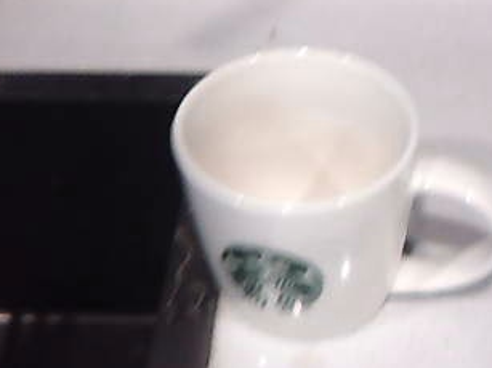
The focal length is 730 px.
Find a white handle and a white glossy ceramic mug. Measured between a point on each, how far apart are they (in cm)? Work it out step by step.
White handle: at (427, 274), depth ~ 30.0 cm
White glossy ceramic mug: at (295, 140), depth ~ 31.3 cm
Offset across the image ~ 7.9 cm
Depth offset = 31.3 - 30.0 = 1.3 cm
Distance = sqrt(offset across the image**2 + depth offset**2) = sqrt(7.9**2 + 1.3**2) = 8.0 cm
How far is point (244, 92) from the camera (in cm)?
28.3
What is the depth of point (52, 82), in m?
0.410
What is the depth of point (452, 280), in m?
0.292
